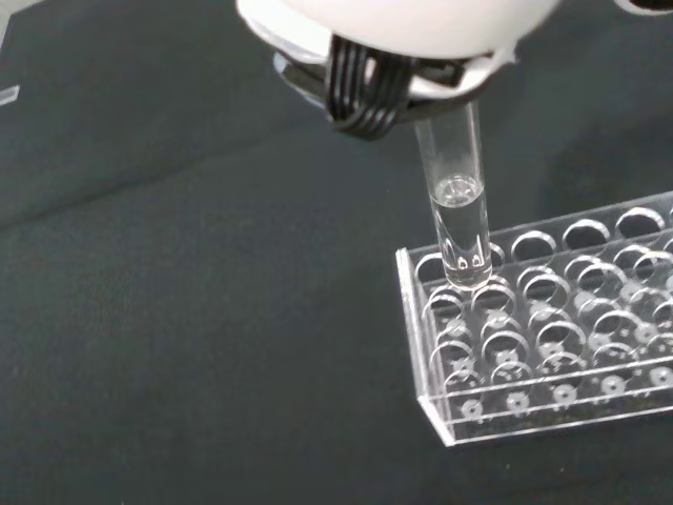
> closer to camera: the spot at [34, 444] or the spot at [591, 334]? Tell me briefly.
Going with the spot at [591, 334].
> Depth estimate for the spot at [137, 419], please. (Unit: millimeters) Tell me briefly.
Approximately 411 mm.
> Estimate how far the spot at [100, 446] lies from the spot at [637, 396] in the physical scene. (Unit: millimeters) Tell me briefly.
I'd say 316 mm.
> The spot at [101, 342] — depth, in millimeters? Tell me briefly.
Roughly 452 mm.
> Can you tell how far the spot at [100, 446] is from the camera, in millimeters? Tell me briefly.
It's about 408 mm away.
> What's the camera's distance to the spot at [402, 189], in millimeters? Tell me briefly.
About 445 mm.
